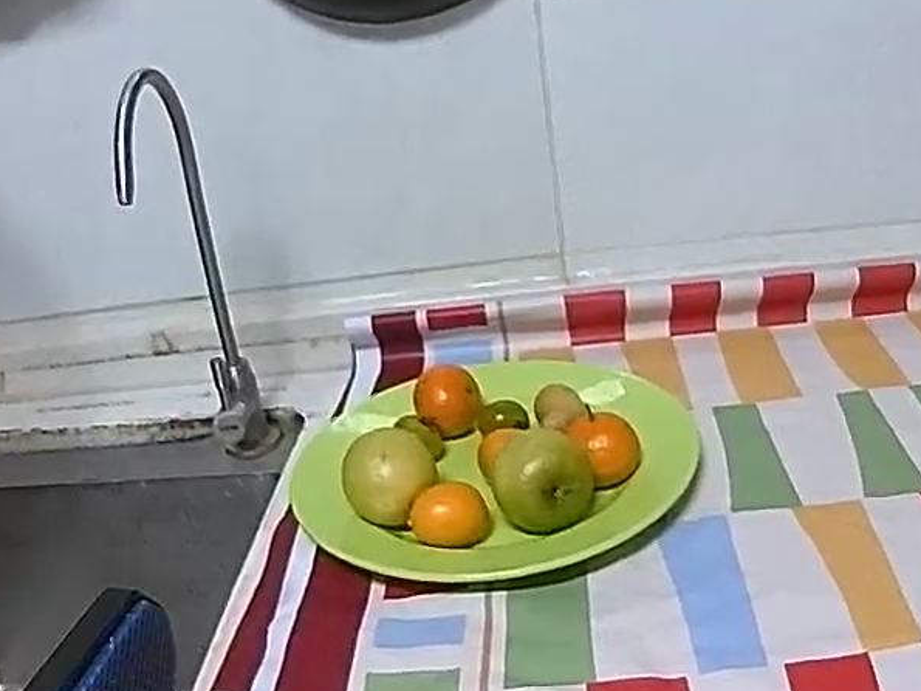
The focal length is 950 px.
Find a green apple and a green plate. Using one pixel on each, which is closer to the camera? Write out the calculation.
Green apple: pixel (539, 479), depth ≈ 44.4 cm
Green plate: pixel (667, 437), depth ≈ 51.4 cm
Depths: 44.4 < 51.4
Answer: green apple
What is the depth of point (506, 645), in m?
0.391
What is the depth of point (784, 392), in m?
0.580
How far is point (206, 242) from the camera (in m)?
0.561
